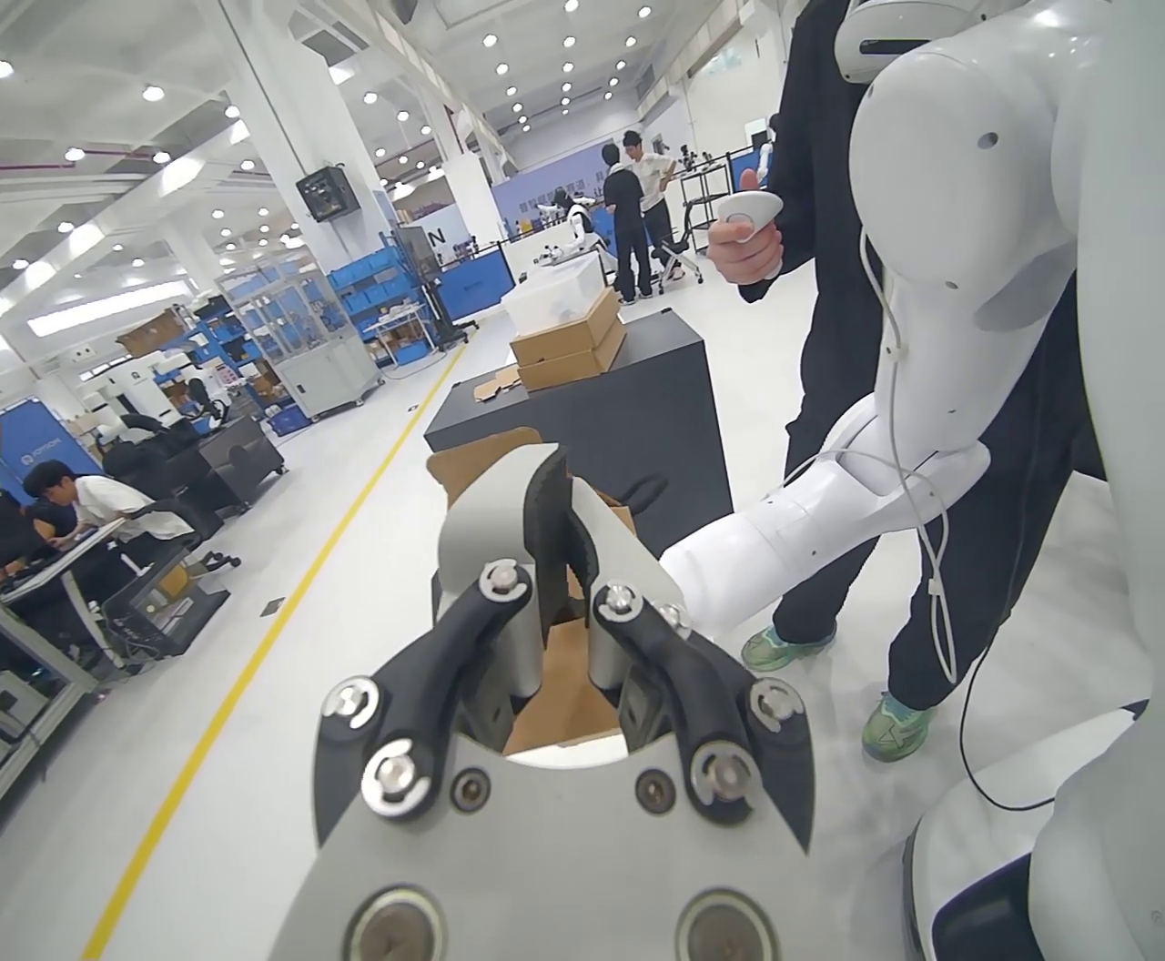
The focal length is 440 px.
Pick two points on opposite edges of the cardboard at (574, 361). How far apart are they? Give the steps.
Physical size ≈ 28.2 cm
Edges: (523, 385), (622, 340)
Apparent size = √((622 - 523)² + (385 - 340)²) = 109 px
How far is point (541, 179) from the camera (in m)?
6.413
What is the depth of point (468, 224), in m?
6.520
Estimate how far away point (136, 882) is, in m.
1.251
